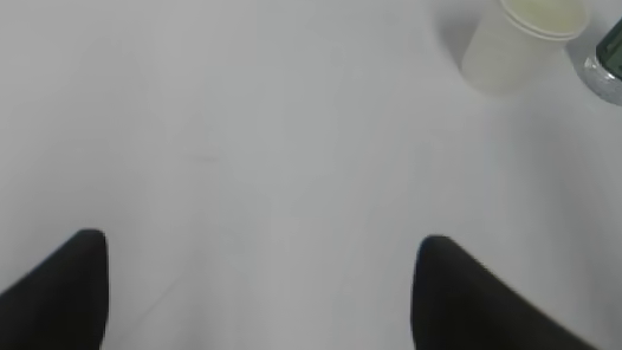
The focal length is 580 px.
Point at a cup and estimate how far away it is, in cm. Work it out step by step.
Position in the image: (536, 13)
Opposite edges: (489, 4), (545, 60)
Apparent size = sqrt((545 - 489)^2 + (60 - 4)^2) = 79 px
True size: about 5.7 cm
Depth = focal length * true size / apparent size = 580 * 5.7 / 79 = 41.8 cm
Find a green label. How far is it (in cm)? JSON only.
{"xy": [615, 51], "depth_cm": 46.6}
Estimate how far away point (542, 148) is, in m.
0.45
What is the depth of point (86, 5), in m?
0.47
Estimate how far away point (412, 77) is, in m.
0.48
